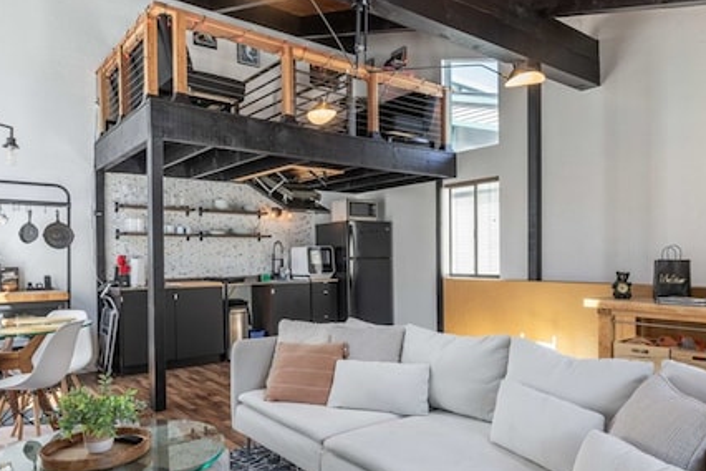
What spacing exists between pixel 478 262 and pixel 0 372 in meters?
5.04

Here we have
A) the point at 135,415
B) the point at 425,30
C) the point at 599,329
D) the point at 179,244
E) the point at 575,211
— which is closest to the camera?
the point at 135,415

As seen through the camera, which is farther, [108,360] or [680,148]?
[108,360]

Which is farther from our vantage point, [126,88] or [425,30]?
[126,88]

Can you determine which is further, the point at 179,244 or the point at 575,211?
the point at 179,244

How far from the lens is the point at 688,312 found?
3781 millimetres

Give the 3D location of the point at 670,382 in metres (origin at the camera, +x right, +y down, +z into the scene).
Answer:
(1.21, 0.56, 1.88)

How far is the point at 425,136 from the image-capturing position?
6.47 meters

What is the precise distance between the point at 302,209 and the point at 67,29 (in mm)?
3608

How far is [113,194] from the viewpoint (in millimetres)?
6529

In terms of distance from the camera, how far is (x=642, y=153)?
4.89 m

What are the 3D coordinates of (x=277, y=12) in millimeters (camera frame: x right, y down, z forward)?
(-1075, -3213, 7720)

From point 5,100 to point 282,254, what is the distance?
3.77 m

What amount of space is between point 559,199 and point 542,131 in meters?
0.80

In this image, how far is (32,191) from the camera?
5999 millimetres

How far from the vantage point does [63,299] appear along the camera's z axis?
5727mm

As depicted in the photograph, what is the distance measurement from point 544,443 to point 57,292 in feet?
18.0

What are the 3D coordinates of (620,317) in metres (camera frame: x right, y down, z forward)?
(2.33, 0.72, 4.35)

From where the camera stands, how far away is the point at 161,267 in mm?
4264

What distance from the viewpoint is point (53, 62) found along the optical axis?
6.17 metres

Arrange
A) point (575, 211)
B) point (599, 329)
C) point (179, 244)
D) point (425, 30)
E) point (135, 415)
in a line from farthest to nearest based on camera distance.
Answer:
point (179, 244) > point (575, 211) > point (599, 329) > point (425, 30) > point (135, 415)

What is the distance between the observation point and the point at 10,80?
593 cm

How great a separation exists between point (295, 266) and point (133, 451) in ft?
18.5
